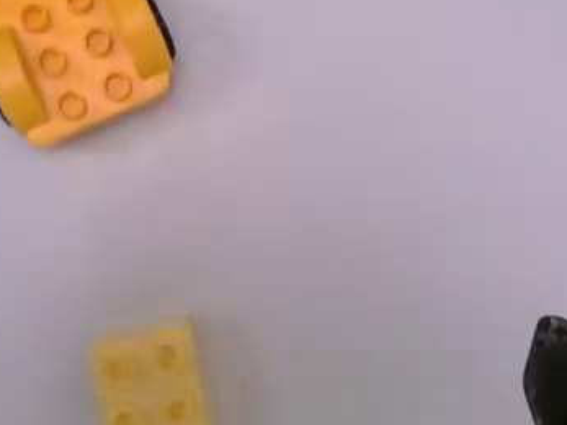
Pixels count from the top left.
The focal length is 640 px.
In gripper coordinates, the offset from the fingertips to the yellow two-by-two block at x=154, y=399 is 1.9 centimeters to the left, 8.9 centimeters down and 6.8 centimeters forward.
